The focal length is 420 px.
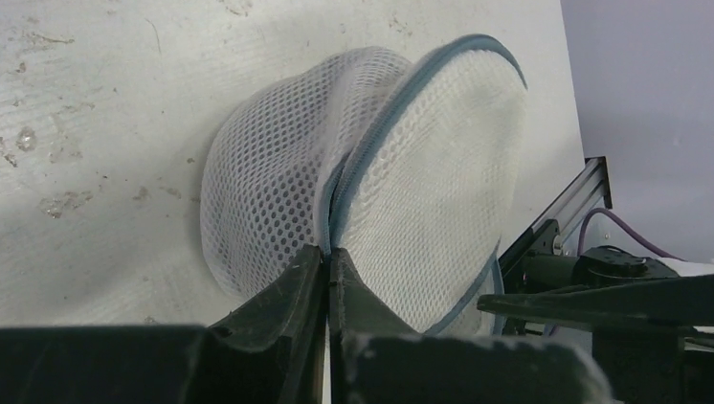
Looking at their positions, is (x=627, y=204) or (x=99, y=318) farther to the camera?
(x=627, y=204)

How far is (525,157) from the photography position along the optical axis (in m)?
0.511

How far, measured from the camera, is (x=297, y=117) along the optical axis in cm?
19.1

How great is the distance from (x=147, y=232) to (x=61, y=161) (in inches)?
2.08

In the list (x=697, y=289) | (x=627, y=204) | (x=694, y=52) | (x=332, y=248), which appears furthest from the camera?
(x=627, y=204)

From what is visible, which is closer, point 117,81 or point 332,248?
point 332,248

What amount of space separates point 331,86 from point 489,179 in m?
0.109

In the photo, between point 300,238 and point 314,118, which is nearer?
point 300,238

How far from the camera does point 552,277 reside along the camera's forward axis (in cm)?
46.1

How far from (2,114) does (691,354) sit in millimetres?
336

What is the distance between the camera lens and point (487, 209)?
0.807 feet

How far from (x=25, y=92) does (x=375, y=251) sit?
175 mm

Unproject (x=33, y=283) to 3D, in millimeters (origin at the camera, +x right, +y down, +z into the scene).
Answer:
(-150, 38, 183)

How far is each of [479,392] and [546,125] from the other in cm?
58.7

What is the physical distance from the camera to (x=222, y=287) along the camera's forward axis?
0.769 feet

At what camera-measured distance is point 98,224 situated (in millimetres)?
201

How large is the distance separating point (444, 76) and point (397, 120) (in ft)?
0.116

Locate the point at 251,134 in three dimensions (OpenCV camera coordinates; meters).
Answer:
(-0.051, -0.033, 0.200)

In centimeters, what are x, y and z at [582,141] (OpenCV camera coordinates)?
(36.9, -9.9, 69.1)

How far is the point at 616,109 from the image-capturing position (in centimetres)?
63.7

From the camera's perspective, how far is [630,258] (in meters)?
0.414

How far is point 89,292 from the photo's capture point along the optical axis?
19.9 centimetres

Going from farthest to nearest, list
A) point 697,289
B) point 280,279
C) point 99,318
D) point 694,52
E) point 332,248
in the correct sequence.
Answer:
point 694,52, point 99,318, point 697,289, point 332,248, point 280,279
